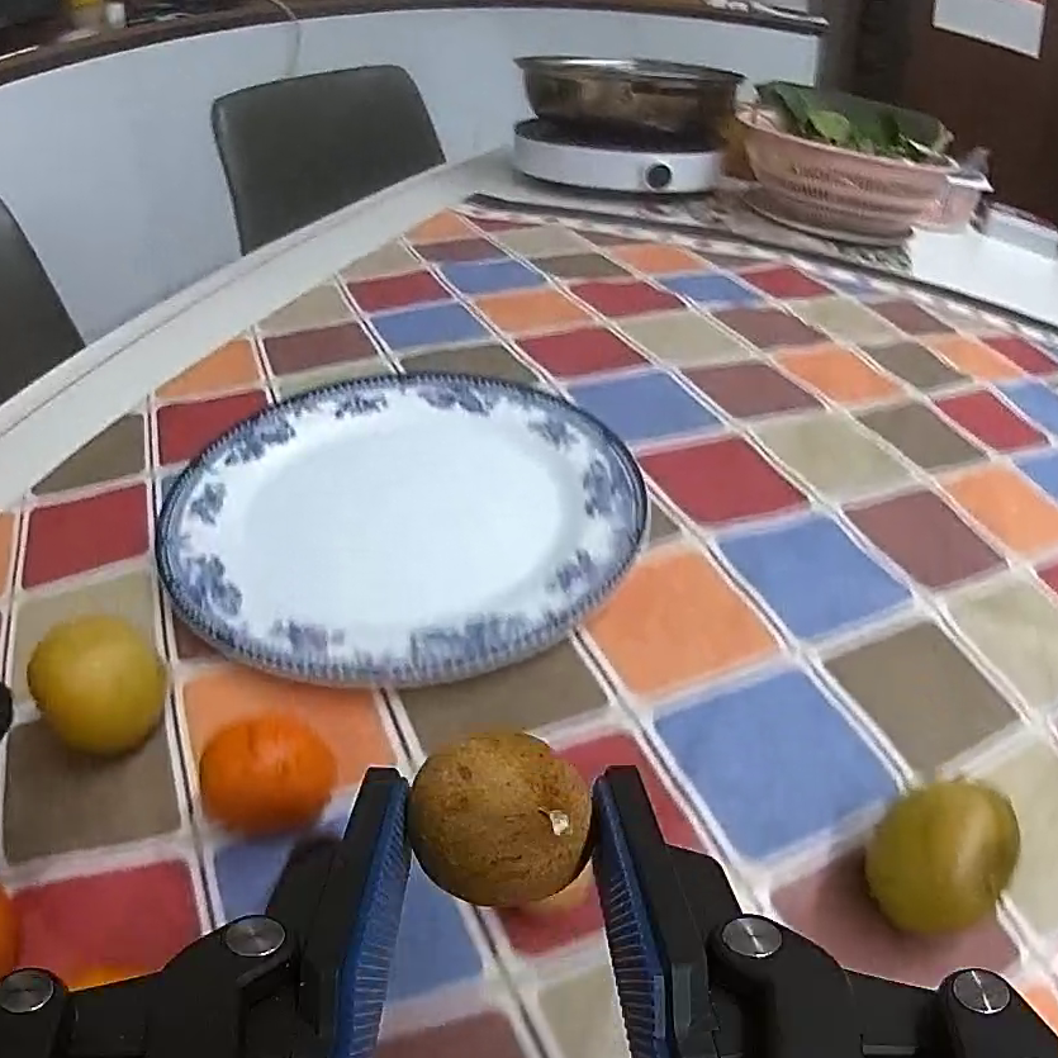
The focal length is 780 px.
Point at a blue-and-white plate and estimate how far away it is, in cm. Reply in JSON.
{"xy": [414, 529], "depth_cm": 34.1}
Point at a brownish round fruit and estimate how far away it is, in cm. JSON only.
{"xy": [499, 815], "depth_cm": 10.3}
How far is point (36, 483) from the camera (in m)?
0.378
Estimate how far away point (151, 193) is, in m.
1.028
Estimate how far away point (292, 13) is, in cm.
112.7
